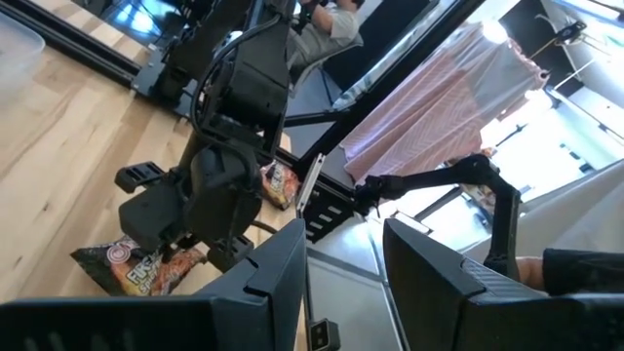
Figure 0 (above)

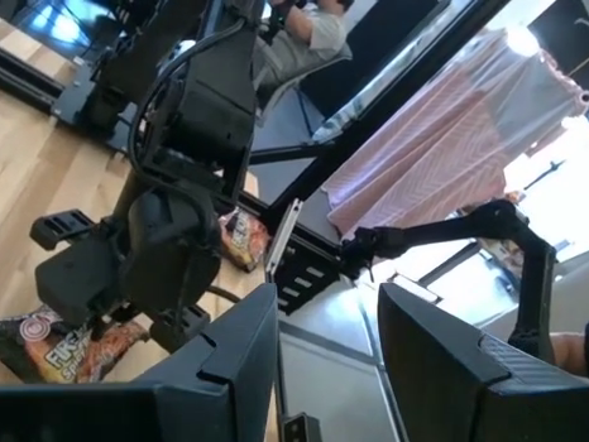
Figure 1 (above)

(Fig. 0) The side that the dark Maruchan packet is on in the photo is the left.
